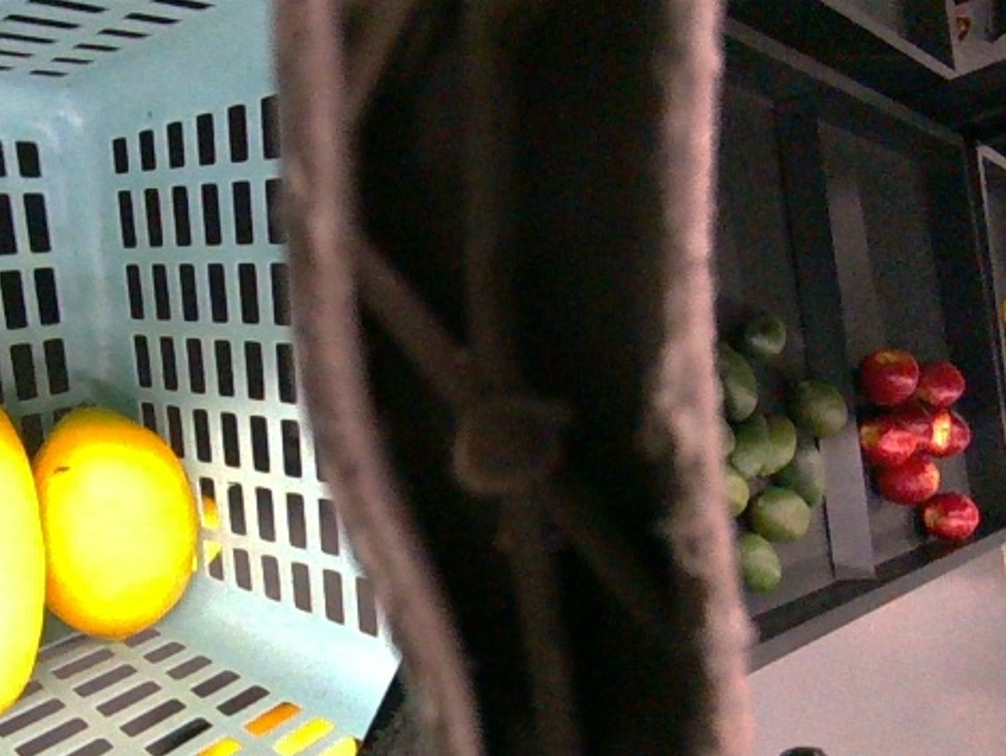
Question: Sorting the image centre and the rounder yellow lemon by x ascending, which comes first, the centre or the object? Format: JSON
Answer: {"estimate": "the object"}

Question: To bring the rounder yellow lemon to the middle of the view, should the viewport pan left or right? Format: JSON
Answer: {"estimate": "left"}

